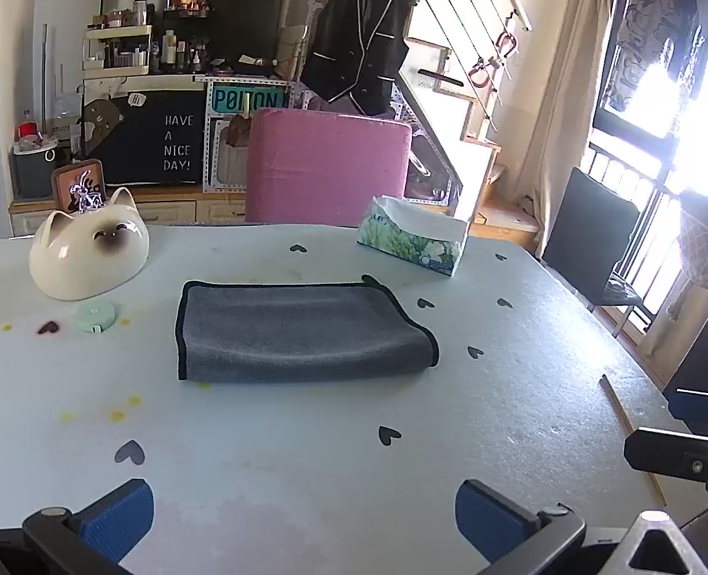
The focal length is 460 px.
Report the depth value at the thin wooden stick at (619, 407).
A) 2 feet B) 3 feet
A)

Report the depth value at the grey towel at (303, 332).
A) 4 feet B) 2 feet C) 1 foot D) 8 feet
B)

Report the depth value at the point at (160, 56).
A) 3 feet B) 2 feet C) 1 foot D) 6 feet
D)

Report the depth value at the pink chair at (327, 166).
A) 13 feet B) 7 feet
B)

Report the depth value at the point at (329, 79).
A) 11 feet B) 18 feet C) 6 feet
C)

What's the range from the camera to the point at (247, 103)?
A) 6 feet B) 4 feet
A)

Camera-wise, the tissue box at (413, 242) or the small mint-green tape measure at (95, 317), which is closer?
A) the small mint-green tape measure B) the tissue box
A)

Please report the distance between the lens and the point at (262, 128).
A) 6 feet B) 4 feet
A)

